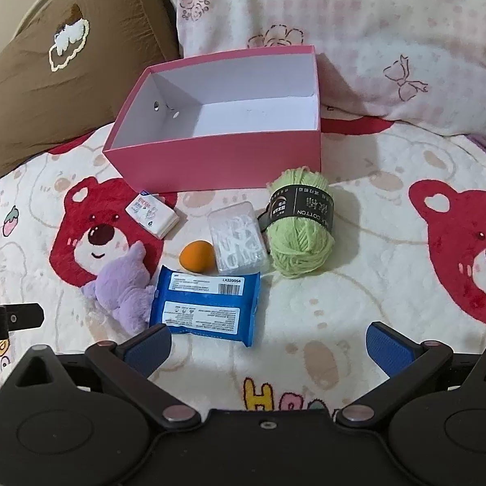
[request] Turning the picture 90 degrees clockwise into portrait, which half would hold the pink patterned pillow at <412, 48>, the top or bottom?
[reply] bottom
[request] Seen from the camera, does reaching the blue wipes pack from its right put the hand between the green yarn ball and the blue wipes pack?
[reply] yes
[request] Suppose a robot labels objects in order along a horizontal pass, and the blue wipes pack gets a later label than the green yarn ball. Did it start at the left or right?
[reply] right
